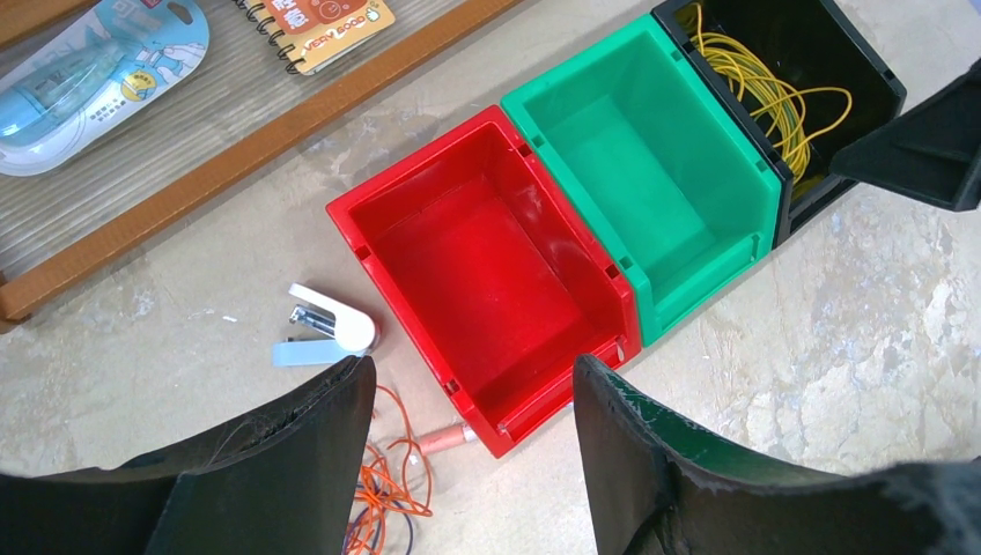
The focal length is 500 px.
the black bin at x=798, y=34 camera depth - 14 in
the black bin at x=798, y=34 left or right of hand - right
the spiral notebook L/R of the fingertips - left
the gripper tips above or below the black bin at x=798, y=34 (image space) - below
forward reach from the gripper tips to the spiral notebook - 11 in
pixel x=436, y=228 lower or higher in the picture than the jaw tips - higher
